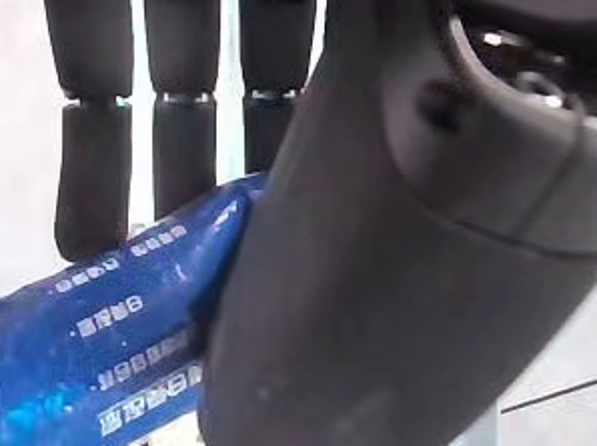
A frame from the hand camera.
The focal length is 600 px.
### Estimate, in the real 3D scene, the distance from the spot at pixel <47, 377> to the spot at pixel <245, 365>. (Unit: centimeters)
3.0 cm.

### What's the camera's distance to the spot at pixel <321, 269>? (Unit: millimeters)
68 mm.

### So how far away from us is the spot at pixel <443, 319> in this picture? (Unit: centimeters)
6.8 cm.

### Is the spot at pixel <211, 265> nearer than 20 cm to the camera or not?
Yes.

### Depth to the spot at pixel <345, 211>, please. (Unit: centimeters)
6.3 cm.

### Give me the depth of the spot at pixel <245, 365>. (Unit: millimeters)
82 mm.

